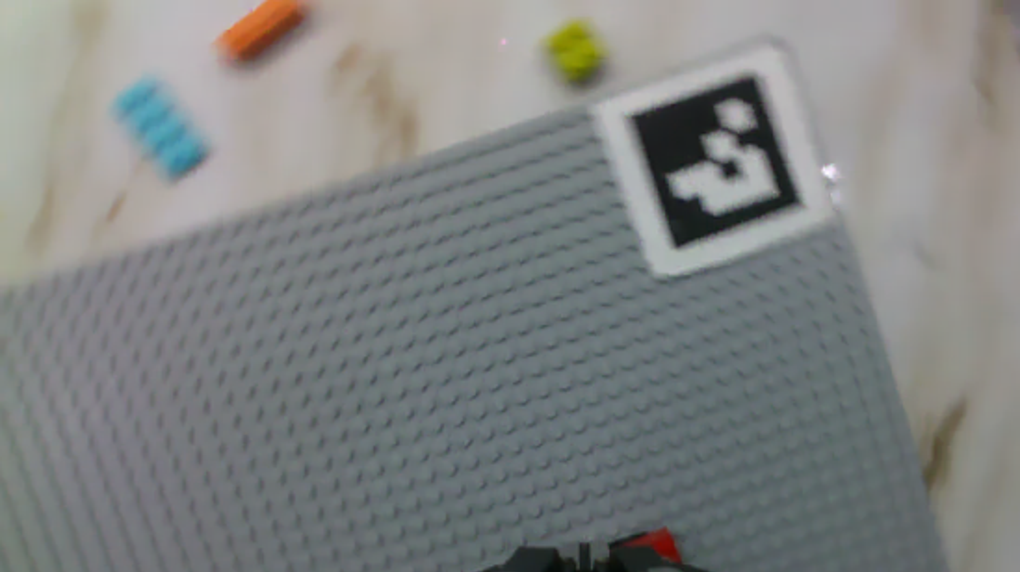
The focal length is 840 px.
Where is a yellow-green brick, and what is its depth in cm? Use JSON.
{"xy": [578, 52], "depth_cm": 28.7}
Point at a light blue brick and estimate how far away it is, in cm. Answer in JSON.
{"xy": [158, 127], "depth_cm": 28.2}
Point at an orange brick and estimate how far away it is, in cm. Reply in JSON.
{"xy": [261, 28], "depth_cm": 27.9}
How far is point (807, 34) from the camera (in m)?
0.302
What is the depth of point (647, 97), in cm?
29.6
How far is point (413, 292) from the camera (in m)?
0.290
